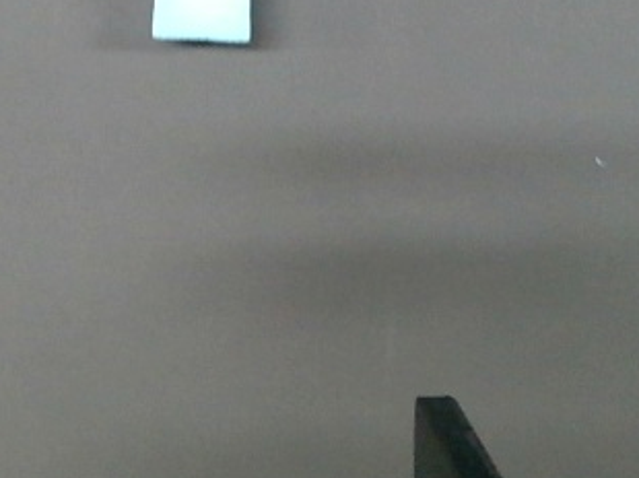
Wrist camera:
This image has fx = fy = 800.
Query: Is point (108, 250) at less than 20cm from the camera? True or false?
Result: false
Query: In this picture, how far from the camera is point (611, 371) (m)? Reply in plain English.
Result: Relative to the camera, point (611, 371) sits at a depth of 0.622m.
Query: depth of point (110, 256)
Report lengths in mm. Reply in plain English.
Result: Point (110, 256) is at a depth of 554mm.
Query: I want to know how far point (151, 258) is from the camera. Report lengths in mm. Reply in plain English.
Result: Measured from the camera, point (151, 258) is 558mm away.
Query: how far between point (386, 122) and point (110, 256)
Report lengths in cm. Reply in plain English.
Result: A string stretched from point (386, 122) to point (110, 256) would measure 21.3cm.
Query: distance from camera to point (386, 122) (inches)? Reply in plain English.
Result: The distance between the lens and point (386, 122) is 21.3in.
